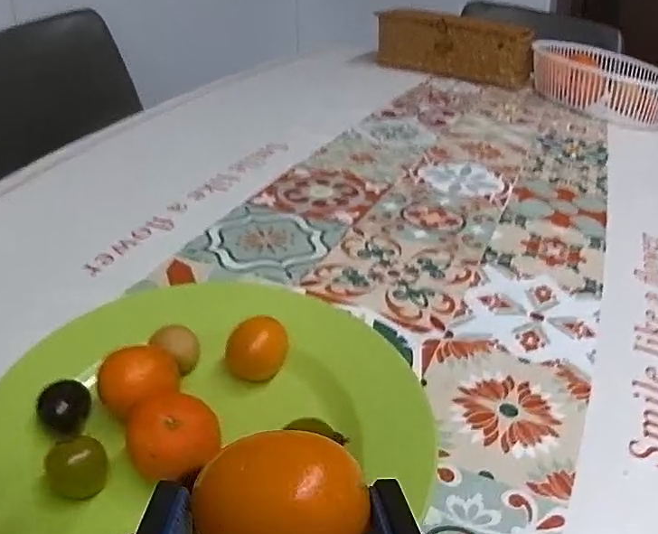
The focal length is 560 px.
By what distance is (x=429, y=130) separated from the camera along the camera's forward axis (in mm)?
633

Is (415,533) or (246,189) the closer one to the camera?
(415,533)

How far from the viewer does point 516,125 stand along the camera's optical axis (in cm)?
67.3

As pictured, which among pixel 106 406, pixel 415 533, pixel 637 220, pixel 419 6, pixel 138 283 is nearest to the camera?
pixel 415 533

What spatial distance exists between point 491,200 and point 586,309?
160mm

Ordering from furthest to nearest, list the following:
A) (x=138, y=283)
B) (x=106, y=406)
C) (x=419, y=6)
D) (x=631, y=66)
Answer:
(x=419, y=6) > (x=631, y=66) > (x=138, y=283) > (x=106, y=406)

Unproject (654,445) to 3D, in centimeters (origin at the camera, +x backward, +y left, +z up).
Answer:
(-24.7, -17.5, -8.7)

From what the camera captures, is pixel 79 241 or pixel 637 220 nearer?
pixel 79 241

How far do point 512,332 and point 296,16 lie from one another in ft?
5.964

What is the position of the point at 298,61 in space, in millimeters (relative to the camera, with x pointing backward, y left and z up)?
(-953, 48, 370)

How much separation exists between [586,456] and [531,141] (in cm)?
46.8

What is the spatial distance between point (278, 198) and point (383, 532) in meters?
0.393

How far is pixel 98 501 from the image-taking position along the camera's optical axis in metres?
0.211

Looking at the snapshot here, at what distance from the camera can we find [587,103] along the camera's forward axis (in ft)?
2.527

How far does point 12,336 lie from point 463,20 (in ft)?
2.665

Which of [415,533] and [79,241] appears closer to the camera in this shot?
[415,533]

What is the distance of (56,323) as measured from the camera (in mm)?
326

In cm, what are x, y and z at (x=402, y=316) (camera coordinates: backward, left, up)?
(-33.3, -4.4, -2.9)

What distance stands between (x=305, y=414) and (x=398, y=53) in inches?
31.19

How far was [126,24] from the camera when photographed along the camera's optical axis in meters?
1.200

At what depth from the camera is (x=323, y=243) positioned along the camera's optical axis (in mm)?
405

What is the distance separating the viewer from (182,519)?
0.104 m

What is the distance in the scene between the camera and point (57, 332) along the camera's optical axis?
11.12 inches
